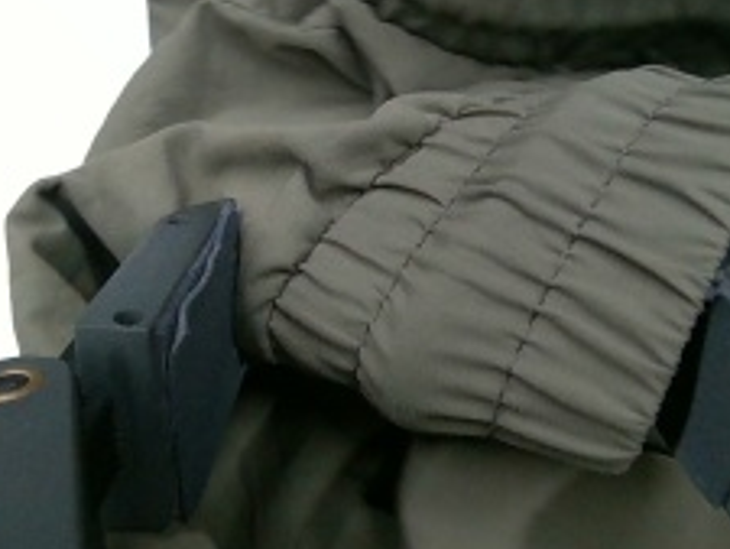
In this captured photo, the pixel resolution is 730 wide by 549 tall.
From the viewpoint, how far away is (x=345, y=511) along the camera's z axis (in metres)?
0.120

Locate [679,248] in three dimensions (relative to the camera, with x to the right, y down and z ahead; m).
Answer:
(0.037, -0.003, 0.083)

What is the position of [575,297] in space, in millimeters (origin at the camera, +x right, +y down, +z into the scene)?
(26, 3, 85)

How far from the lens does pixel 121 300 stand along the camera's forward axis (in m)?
0.078

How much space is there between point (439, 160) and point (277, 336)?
0.110 ft

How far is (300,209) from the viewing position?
10.4 centimetres

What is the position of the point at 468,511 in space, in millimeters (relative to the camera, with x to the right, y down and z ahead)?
(15, 34, 103)

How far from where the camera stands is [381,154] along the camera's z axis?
104mm

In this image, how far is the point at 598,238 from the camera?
85 mm

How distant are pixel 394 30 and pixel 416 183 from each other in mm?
55

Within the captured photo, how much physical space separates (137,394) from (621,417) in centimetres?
5.4

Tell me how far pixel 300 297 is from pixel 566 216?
0.122 feet

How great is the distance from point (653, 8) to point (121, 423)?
0.365 ft

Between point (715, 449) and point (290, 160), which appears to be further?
point (290, 160)

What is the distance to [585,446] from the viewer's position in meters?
0.085

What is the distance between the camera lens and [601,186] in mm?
88

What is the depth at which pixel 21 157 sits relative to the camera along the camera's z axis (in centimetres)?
20.1

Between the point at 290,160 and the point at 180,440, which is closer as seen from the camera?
the point at 180,440

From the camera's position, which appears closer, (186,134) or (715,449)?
(715,449)

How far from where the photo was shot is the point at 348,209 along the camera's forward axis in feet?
0.333
